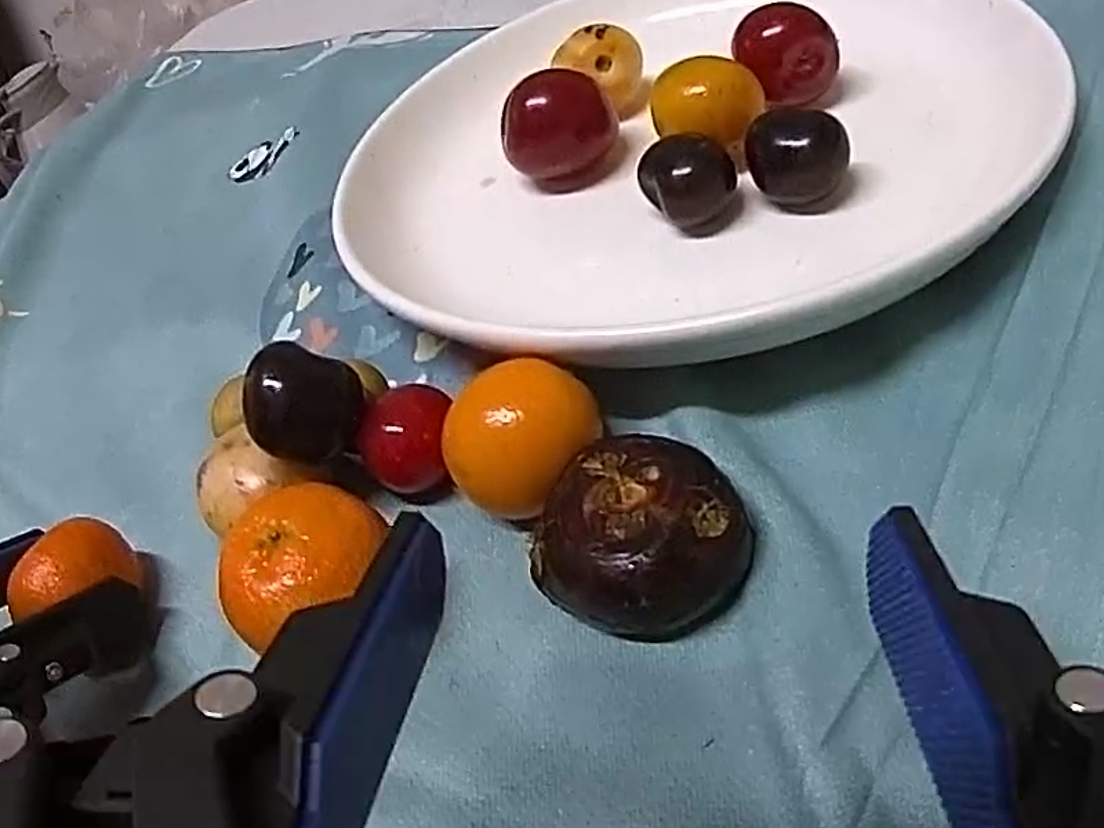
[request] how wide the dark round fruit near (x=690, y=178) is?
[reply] 31 millimetres
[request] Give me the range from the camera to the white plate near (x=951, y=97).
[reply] 286 millimetres
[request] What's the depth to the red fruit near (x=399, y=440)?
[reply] 208 millimetres
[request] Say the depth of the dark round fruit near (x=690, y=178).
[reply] 254 millimetres
